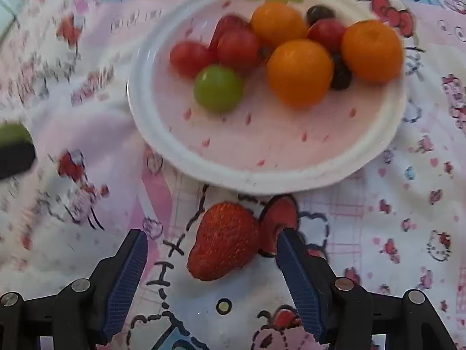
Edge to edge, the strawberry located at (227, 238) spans 3.1 cm.
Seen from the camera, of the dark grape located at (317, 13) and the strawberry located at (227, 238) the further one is the dark grape.
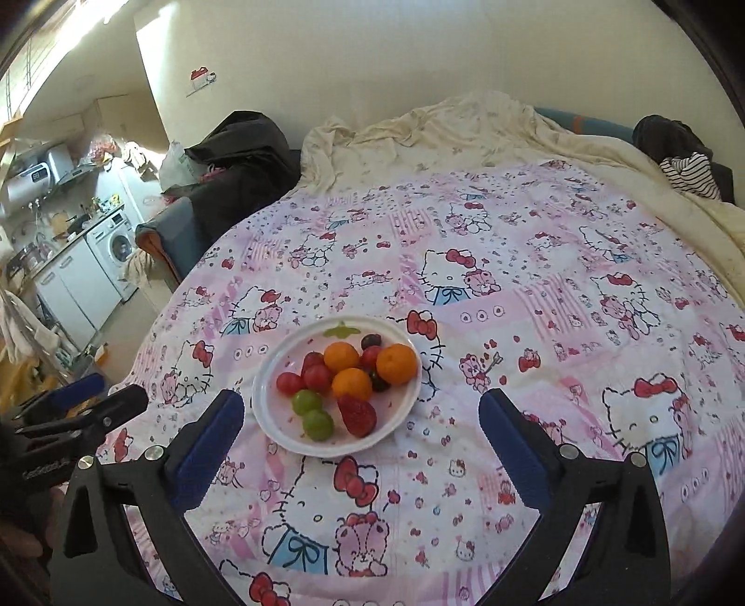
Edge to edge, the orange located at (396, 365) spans 4.4 cm.
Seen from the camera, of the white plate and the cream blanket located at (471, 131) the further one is the cream blanket.
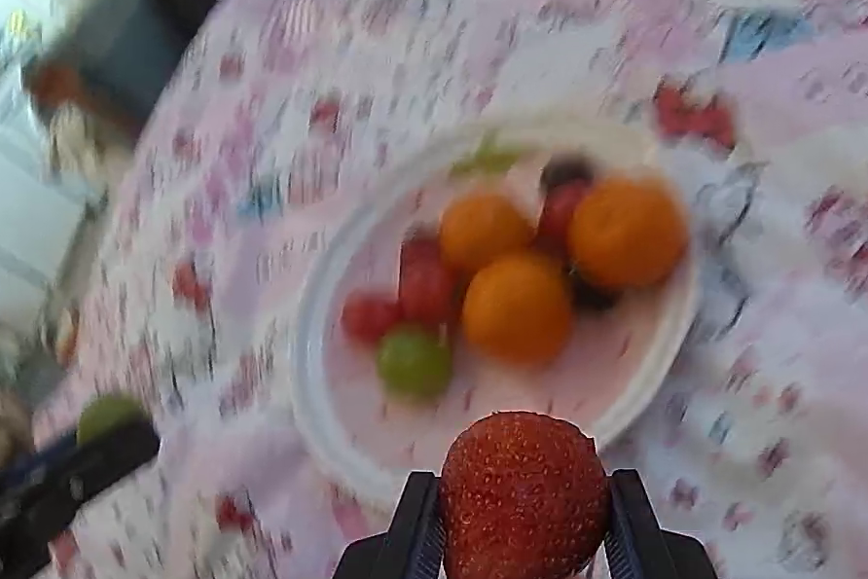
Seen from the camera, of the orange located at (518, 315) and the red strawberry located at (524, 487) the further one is the orange.
